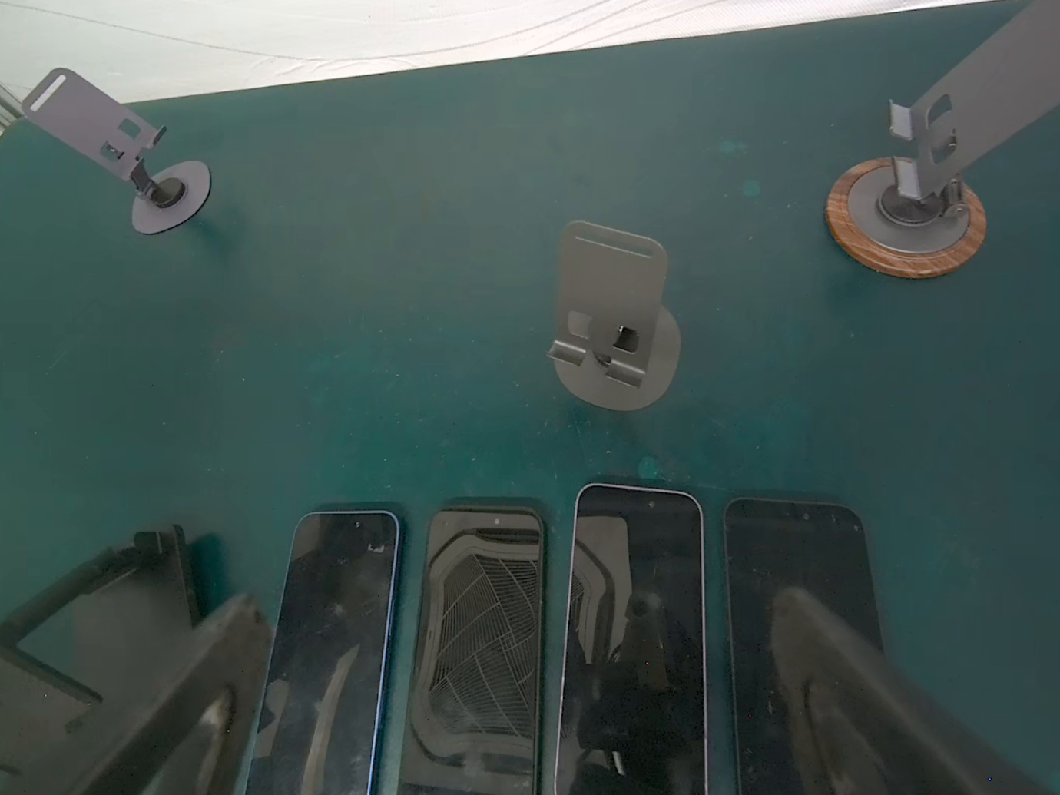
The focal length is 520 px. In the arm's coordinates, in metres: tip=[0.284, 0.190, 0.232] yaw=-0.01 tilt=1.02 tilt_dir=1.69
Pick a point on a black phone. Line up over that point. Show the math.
Black phone: at (472, 739)
Going straight down, the gripper lands at: (594, 645)
Error right in the image ≈ -0.067 m
Error up in the image ≈ -0.040 m
Image right, in the arm's axes = (cos(yaw), sin(yaw)) = (cos(-0.01), sin(-0.01)) = (1.000, -0.010)
Image up, in the arm's axes = (-sin(yaw), cos(yaw)) = (0.010, 1.000)
Move = error right * image right + error up * image up = -0.067 * (1.000, -0.010) + (-0.040) * (0.010, 1.000) = (-0.067, -0.039) m
Target = tip + move = (0.284, 0.190) + (-0.067, -0.039) = (0.217, 0.151) m
Distance to move = sqrt((-0.067)^2 + (-0.039)^2) = 0.078 m
Lined up before the move (within 0.02 m)? 0.078 >= 0.02, so no
